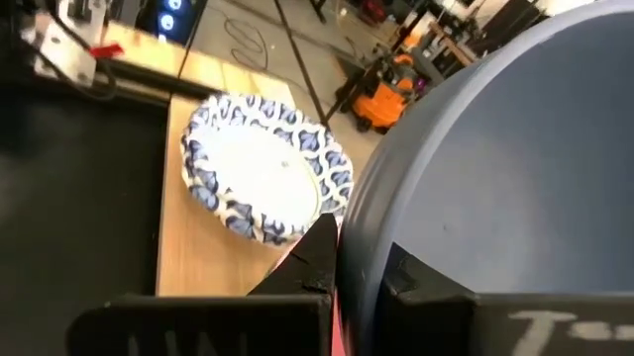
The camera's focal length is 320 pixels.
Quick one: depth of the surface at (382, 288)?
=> ~0.066 meters.
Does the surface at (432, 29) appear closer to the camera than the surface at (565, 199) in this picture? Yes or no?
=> No.
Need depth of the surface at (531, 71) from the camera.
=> ~0.105 meters.
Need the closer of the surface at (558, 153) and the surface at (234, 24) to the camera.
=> The surface at (558, 153).
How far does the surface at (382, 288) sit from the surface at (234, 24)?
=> ~2.888 meters.
